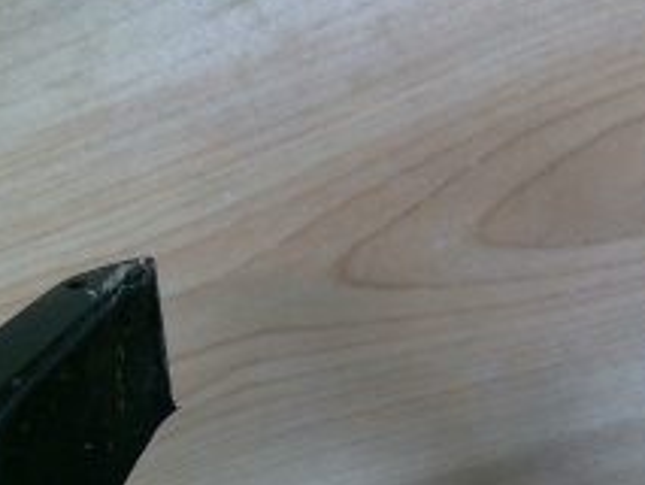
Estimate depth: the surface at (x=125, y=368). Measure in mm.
It's roughly 86 mm from the lens.

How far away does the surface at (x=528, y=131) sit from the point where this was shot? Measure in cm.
It's 12.3 cm away.

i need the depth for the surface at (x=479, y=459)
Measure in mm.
Close to 133 mm.

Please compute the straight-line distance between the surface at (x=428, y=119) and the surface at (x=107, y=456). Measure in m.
I'd say 0.080 m.

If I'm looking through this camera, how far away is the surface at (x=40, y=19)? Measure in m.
Estimated at 0.132 m.

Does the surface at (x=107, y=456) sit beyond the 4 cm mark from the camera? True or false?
true

